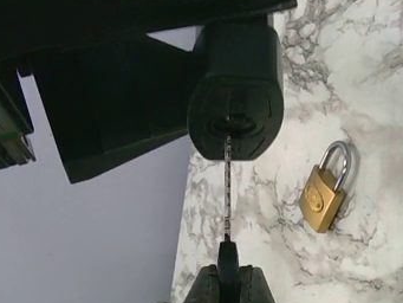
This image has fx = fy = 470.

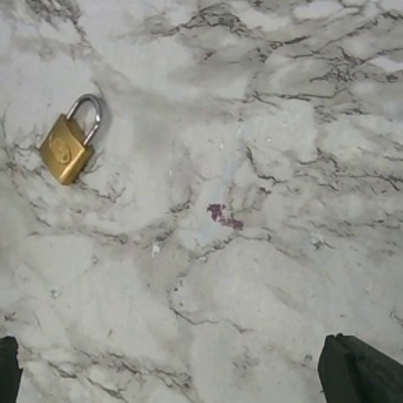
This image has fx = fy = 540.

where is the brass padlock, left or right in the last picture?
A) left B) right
A
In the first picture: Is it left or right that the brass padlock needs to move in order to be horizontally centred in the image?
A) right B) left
B
